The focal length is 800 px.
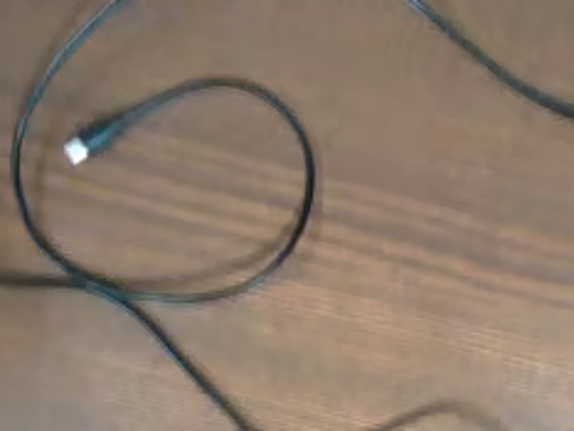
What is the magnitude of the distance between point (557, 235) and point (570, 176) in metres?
0.026

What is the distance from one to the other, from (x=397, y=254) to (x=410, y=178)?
34 mm

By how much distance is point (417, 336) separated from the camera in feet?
1.112

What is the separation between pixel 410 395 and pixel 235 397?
0.249ft

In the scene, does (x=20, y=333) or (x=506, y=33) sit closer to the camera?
(x=506, y=33)

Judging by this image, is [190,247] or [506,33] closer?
[506,33]

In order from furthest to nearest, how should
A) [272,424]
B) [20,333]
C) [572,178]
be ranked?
[20,333]
[272,424]
[572,178]

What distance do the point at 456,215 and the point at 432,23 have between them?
86 mm

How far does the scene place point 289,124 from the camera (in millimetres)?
359

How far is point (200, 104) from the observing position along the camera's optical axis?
0.368 meters

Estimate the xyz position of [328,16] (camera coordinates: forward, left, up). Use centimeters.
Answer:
(35.8, -2.0, 8.9)

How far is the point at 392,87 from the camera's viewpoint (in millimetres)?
349

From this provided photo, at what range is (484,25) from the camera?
1.123 feet

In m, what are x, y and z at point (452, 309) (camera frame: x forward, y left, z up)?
(0.336, -0.071, -0.040)

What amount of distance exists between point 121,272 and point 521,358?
17.9 cm

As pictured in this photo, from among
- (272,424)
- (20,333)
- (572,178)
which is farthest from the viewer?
(20,333)

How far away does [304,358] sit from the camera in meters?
0.349

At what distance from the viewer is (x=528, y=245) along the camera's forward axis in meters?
0.331

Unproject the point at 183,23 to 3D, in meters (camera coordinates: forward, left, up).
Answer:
(0.373, 0.045, 0.087)

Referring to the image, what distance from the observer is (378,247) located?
1.133 feet

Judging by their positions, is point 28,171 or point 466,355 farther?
point 28,171

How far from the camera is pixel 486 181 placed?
1.105 feet

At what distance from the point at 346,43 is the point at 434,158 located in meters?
0.065
